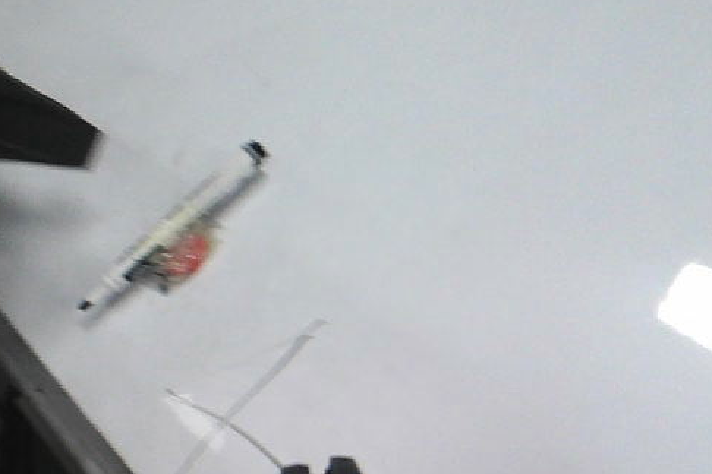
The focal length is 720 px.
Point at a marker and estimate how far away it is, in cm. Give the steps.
Position in the image: (221, 187)
Edge pixels: (82, 309), (264, 151)
Span in the image = sqrt((264 - 82)^2 + (309 - 151)^2) = 241 px
True span ≈ 14.7 cm
Depth = focal length * true span / span in the image = 720 * 14.7 / 241 = 43.9 cm
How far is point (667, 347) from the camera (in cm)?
31.6
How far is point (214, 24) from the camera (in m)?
0.49
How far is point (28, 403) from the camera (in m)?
0.42
